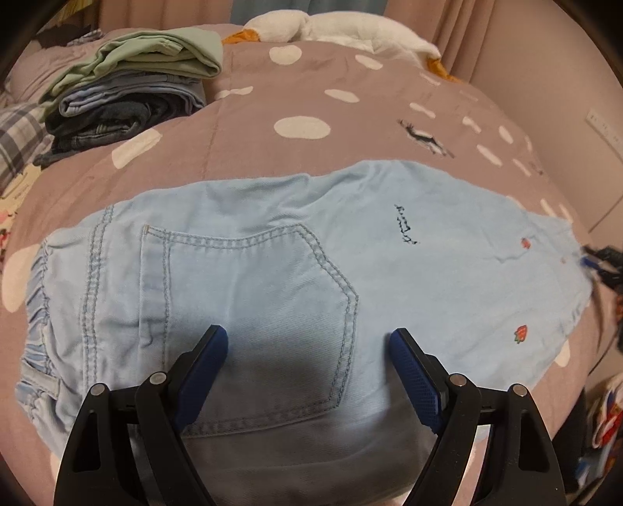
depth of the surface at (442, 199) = 175 millimetres
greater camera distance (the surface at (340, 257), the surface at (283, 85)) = The surface at (283, 85)
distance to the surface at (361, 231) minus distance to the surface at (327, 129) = -108 millimetres
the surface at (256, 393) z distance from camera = 92 millimetres
